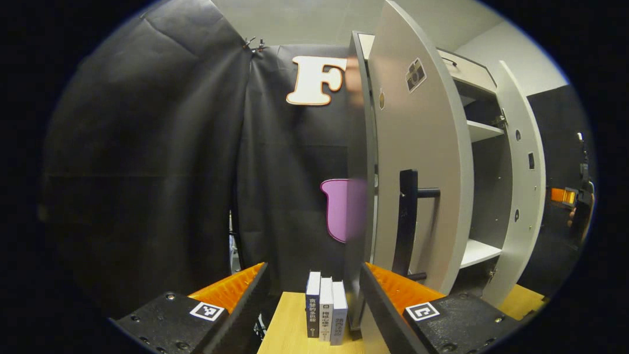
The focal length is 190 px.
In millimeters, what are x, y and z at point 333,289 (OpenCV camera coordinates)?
(54, 363, 441)

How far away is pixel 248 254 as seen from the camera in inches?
25.44

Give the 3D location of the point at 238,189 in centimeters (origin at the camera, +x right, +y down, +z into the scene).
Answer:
(-28.1, 5.1, 65.3)

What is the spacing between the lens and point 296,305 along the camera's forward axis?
60.1cm

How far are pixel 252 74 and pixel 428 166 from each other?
847mm

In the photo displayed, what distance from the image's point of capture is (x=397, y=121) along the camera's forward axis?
24.5 centimetres

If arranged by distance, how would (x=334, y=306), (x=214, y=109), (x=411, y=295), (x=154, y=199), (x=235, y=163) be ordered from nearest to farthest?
(x=411, y=295)
(x=154, y=199)
(x=334, y=306)
(x=214, y=109)
(x=235, y=163)

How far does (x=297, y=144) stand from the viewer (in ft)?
2.332

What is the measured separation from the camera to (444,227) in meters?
0.128

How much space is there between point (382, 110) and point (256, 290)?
1.182 ft

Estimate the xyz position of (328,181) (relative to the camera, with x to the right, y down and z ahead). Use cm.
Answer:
(5.2, 2.1, 70.6)

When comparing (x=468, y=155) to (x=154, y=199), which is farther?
(x=154, y=199)

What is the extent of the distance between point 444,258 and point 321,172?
23.80 inches

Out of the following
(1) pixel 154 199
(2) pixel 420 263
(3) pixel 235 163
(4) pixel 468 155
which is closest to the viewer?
(4) pixel 468 155

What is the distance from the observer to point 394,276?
0.107 m

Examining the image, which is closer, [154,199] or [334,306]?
[154,199]

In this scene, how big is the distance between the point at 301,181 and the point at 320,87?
0.446 metres

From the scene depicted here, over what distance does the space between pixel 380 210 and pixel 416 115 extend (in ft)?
0.713

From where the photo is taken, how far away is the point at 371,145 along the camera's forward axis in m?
0.359

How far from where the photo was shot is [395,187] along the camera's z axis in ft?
0.871

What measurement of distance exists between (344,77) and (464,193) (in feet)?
2.519

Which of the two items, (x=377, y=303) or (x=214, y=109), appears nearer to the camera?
(x=377, y=303)

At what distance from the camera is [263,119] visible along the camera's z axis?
0.705 meters
